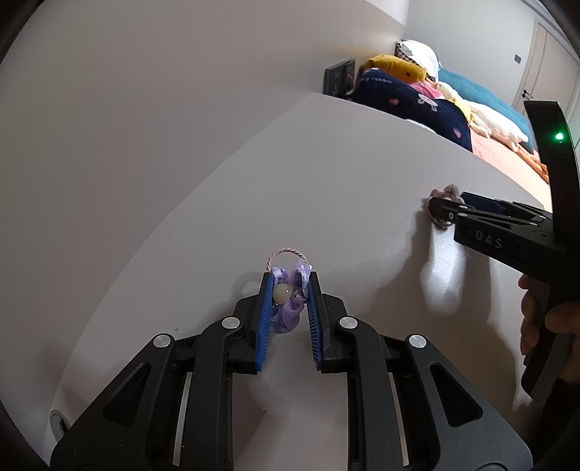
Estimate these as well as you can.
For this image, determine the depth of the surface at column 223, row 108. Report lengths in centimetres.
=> About 19 centimeters
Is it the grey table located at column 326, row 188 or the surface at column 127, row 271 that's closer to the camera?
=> The surface at column 127, row 271
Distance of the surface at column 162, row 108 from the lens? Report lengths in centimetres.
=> About 13 centimeters
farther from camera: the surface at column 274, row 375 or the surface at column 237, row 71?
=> The surface at column 237, row 71
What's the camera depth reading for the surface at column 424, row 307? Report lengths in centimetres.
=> About 14 centimeters
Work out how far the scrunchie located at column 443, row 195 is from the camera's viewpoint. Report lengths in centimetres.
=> About 18 centimeters
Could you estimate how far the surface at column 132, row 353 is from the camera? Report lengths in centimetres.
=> About 11 centimeters
